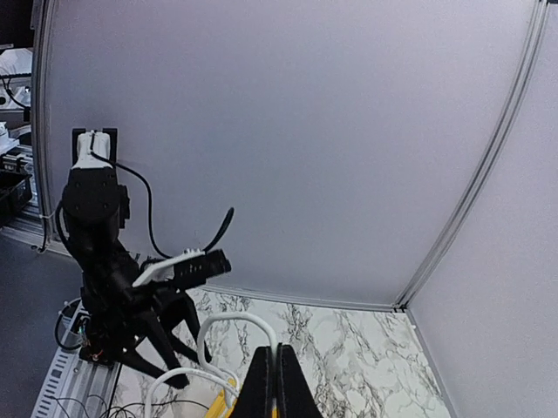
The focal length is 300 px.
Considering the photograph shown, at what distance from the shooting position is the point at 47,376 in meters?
0.364

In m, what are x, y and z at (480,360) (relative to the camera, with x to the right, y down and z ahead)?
(0.471, 0.347, 0.501)

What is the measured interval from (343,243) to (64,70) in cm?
75.2

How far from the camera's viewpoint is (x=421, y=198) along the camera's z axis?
677mm

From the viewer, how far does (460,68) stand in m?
0.521

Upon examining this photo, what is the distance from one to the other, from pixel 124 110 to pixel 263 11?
32.9 centimetres

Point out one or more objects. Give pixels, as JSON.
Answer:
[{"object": "white cable", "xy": [236, 316]}]

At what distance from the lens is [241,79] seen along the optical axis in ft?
1.719

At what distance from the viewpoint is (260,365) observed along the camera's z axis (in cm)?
7.9

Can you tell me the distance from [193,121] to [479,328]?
77.2 centimetres

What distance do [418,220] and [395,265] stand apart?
14.6cm

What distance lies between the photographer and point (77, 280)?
56.6 cm

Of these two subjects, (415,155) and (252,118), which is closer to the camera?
(252,118)

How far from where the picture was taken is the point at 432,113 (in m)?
0.573

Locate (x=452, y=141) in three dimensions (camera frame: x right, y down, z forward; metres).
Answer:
(0.422, -0.153, 0.607)

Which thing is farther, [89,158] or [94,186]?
[89,158]

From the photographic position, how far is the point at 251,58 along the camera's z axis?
0.506 meters

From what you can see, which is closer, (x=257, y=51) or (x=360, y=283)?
(x=257, y=51)
